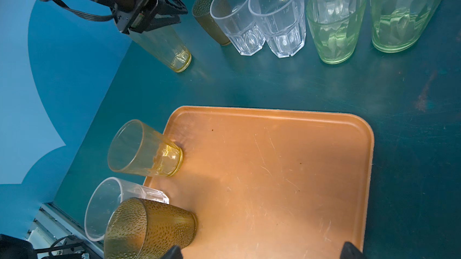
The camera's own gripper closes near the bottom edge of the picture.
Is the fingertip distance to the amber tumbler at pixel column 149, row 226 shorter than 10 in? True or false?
true
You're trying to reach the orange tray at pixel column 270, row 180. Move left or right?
Looks like right.
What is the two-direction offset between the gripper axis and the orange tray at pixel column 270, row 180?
To center the orange tray at pixel column 270, row 180 on the tool axis, the gripper moves 2.4 cm to the right and 7.3 cm down.
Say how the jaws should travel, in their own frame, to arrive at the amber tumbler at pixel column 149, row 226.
You'd move 12.1 cm to the left, 8.2 cm down and 9.1 cm forward.
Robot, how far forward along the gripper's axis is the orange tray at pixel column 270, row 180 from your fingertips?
About 16.2 cm, forward only.
